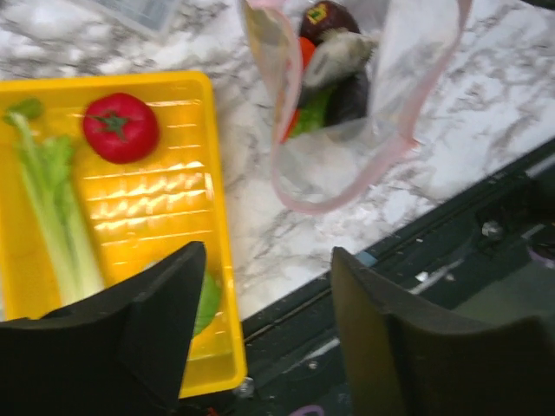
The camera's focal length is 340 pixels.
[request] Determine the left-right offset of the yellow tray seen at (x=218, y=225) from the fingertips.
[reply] left 0.063 meters
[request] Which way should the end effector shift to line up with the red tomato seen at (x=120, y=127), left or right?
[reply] left
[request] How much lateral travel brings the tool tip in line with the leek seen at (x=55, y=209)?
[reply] left 0.256 meters
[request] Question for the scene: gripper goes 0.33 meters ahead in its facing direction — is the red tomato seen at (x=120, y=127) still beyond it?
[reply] no
